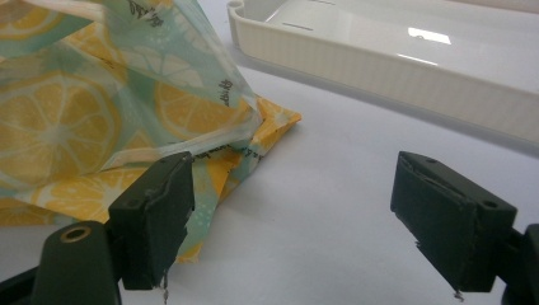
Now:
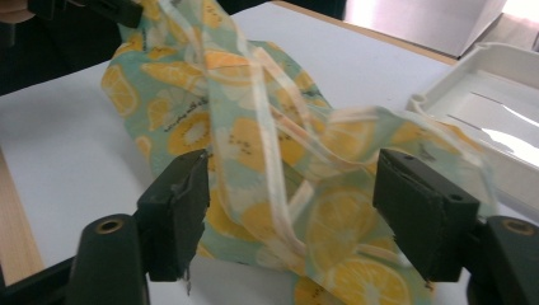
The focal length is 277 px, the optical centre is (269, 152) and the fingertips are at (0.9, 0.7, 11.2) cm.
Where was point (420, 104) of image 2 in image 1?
[236, 10]
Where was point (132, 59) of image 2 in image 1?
out of view
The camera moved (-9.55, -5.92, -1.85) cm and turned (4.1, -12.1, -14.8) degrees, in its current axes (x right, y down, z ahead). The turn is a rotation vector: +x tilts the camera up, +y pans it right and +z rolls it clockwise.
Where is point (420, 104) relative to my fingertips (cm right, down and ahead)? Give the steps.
Same point in image 1: (236, 10)
Lens distortion: small
Corrected for the turn = (236, 10) rotated by (-4.1, 12.1, 14.8) degrees = (328, 37)
Shift in x = 328 − 420 = -92 px
Pixels from centre = 328 − 269 = 59 px
Depth = (focal length × move right − pixels from centre × move ahead) / shift = (277 × (-9.55) − 59 × (-1.85)) / (-92) = (-2645.35 − (-109.15)) / (-92) = -2536.2 / (-92) = 27.6 cm
Right of the camera ≈ 15.2 cm
Down from the camera ≈ -4.8 cm
Offset = (right, down, depth) − fingertips = (15.2, -4.8, 27.6) − (0.9, 0.7, 11.2) = (14.3, -5.5, 16.4) cm
Between the fingers? no
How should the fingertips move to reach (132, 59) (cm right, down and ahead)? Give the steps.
Same point in image 1: out of view, so can't triangulate
Depth ≈ 23.0 cm
Right of the camera = (x − centre x) × depth / focal length = (132 − 269) × 23.0 / 277 = -11.4 cm
Down from the camera = (y − centre y) × depth / focal length = (59 − 152) × 23.0 / 277 = -7.7 cm
Offset = (right, down, depth) − fingertips = (-11.4, -7.7, 23.0) − (0.9, 0.7, 11.2) = (-12.3, -8.4, 11.8) cm
Between the fingers? no
